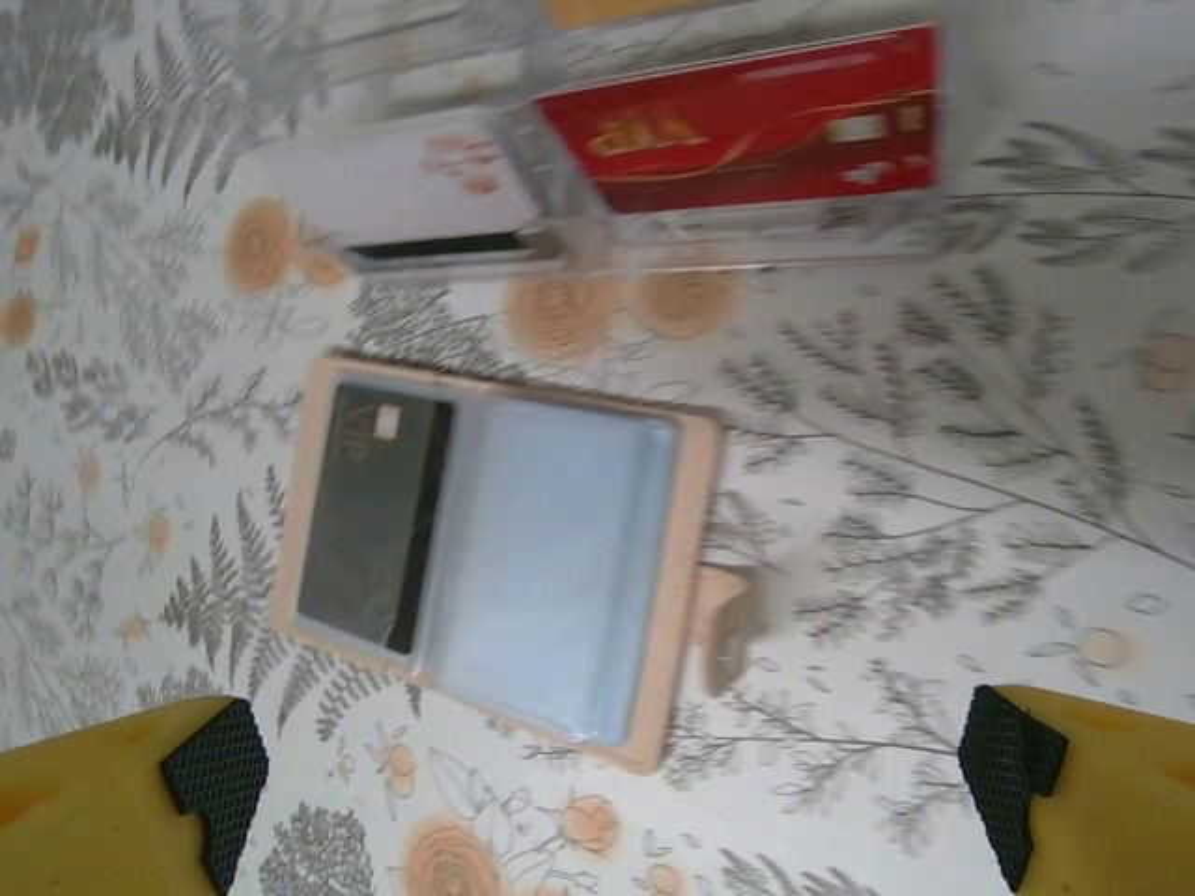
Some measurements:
If the camera were pointing due north, would the shiny red card at (747, 118) be east or west of the glossy black card at (368, 514)? Answer in JSON.
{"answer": "east"}
Reading the image from its top edge downward, does the glossy black card at (368, 514) come after the shiny red card at (747, 118)? Answer in JSON.
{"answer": "yes"}
Towing the shiny red card at (747, 118) and the glossy black card at (368, 514) away from the lens together, is the glossy black card at (368, 514) the trailing one? Answer in JSON.
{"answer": "no"}
To tow the shiny red card at (747, 118) over to the glossy black card at (368, 514), which way should the robot drag it, right or left? Answer in JSON.
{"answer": "left"}
